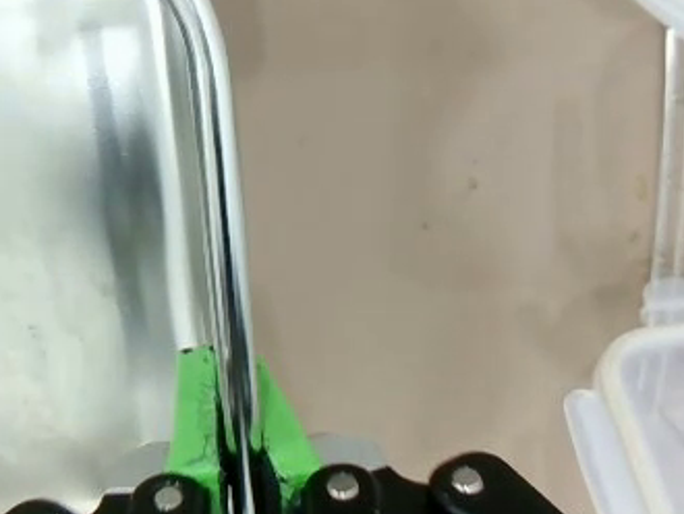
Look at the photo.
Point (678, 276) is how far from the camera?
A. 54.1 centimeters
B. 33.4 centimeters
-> B. 33.4 centimeters
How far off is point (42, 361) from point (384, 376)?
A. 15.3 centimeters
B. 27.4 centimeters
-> A. 15.3 centimeters
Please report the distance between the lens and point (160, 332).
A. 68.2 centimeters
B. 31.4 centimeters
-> B. 31.4 centimeters
